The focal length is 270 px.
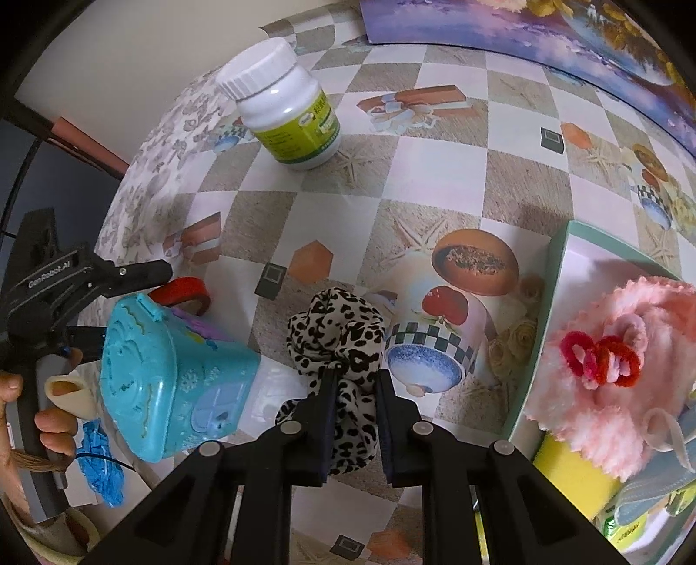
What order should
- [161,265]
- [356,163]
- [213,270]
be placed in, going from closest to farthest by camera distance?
[161,265]
[356,163]
[213,270]

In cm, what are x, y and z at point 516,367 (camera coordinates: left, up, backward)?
(-9.2, -3.4, -12.6)

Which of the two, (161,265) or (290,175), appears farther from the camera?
(290,175)

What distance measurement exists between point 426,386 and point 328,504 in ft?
0.346

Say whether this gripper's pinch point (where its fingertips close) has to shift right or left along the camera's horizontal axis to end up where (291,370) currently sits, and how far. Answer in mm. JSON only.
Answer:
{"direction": "left", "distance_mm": 40}

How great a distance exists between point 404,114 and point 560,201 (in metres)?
0.137

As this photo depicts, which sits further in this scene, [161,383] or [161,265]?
[161,265]

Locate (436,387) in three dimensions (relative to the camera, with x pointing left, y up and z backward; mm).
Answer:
(-47, -45, -138)

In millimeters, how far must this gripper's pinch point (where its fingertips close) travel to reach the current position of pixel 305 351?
28

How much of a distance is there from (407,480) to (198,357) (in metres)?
0.108

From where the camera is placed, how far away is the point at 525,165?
0.139 metres

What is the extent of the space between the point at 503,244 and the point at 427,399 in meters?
0.102

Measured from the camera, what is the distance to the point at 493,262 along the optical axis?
0.139 metres

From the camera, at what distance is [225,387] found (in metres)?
0.139

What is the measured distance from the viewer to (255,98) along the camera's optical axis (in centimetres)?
11.3

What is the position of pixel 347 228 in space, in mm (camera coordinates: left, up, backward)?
(3, 51, -170)

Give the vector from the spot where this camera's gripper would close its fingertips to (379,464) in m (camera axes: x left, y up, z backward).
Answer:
(-0.015, -0.058, -0.009)

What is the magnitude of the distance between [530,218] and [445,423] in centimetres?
13.5

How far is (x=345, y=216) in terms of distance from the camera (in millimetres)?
172

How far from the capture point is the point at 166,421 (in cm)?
9.6

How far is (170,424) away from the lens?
0.324 feet

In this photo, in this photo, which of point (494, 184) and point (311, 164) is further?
point (311, 164)

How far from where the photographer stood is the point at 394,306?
0.153 m

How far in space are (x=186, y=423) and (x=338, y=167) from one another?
0.647 ft

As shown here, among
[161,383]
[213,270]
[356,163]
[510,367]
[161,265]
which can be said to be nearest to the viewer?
[161,383]

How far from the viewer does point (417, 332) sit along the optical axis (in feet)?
0.479

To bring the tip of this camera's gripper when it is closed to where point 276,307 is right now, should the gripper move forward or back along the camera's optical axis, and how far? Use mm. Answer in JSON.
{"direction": "forward", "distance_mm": 46}
